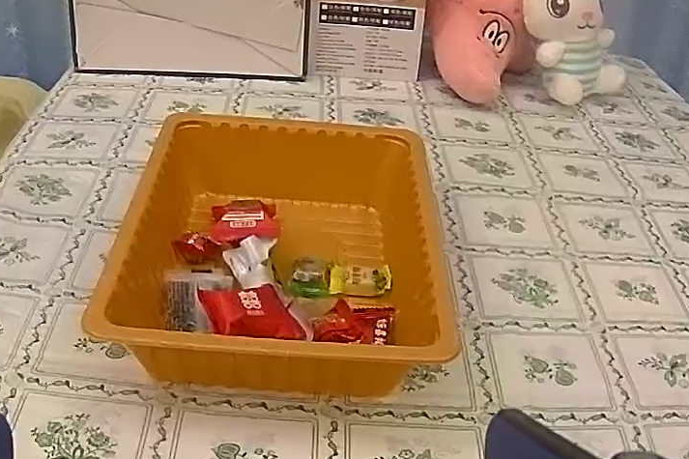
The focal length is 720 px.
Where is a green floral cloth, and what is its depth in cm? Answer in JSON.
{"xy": [631, 280], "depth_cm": 54.3}
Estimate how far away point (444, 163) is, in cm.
68.1
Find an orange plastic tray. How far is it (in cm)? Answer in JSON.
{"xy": [352, 193], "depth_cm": 61.7}
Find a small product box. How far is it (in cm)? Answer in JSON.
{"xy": [153, 6], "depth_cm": 78.8}
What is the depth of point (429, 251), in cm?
47.1
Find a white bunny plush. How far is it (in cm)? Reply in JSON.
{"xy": [560, 1], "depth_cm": 74.8}
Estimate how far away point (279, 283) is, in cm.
48.9
